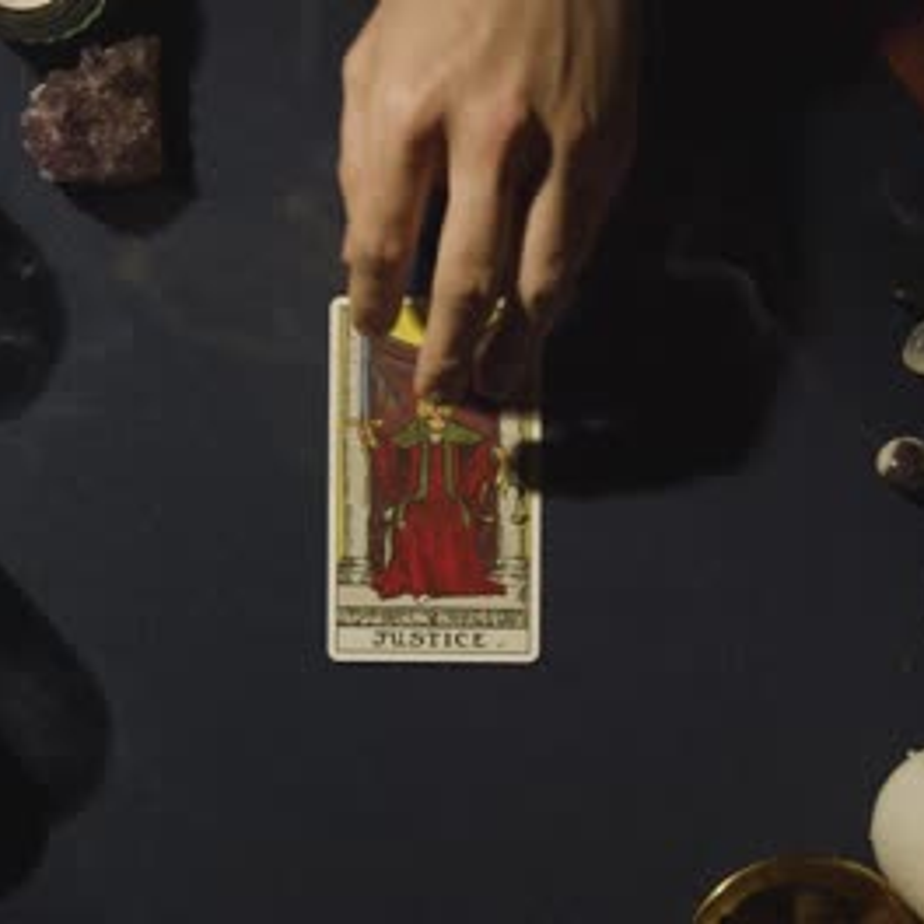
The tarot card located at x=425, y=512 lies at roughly 642 mm from the camera.
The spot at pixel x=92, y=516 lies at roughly 643 mm from the camera.
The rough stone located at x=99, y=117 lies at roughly 632 mm from the camera.
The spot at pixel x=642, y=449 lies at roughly 641 mm from the camera.
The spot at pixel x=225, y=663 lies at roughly 641 mm from the camera.
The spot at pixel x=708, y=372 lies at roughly 641 mm from the camera.
